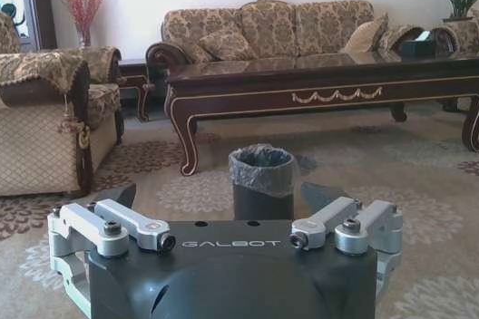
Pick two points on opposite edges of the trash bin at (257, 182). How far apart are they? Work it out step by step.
Physical span: about 19.9 cm
Edges: (233, 183), (293, 181)
Span in pixels = sqrt((293 - 233)^2 + (183 - 181)^2) = 60 px
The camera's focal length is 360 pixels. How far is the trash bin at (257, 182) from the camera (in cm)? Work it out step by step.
Depth = focal length * physical span / span in pixels = 360 * 19.9 / 60 = 119.4 cm
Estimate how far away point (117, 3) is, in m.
3.650
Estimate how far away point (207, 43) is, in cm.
323.2
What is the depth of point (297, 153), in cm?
205.0
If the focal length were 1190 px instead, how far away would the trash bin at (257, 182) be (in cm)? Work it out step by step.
Depth = focal length * physical span / span in pixels = 1190 * 19.9 / 60 = 394.7 cm
